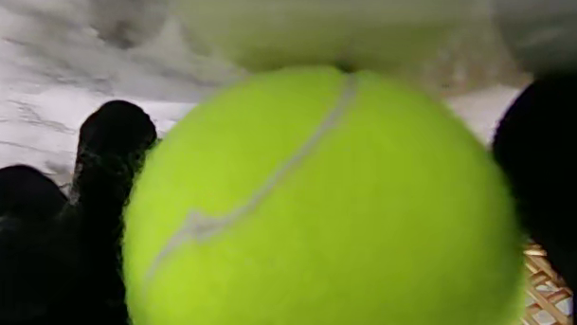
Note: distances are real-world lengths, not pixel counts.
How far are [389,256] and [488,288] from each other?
0.052 feet

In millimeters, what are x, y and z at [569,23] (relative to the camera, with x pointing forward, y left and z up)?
(70, -35, 18)

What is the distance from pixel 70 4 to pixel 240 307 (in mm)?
47

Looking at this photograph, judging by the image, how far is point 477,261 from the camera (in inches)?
2.92

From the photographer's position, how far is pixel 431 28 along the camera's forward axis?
7.5 centimetres

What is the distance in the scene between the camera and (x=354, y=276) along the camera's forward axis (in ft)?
0.229

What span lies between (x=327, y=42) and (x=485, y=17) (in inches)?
0.80

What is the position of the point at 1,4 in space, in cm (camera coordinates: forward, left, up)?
(6.7, 3.9, 2.2)

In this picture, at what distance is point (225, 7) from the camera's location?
2.67 inches

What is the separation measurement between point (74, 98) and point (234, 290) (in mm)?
84

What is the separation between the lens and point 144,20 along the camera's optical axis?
0.240ft

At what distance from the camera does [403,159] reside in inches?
2.93

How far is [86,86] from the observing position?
0.371ft

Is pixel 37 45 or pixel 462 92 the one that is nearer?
pixel 37 45

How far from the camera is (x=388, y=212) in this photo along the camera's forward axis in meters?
0.071

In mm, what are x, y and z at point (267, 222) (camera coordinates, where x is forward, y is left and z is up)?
(70, 3, -8)

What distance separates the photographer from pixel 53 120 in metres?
0.163

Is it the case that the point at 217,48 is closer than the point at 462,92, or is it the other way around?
the point at 217,48

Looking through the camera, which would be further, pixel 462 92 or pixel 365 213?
pixel 462 92

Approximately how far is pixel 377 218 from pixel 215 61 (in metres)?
0.042
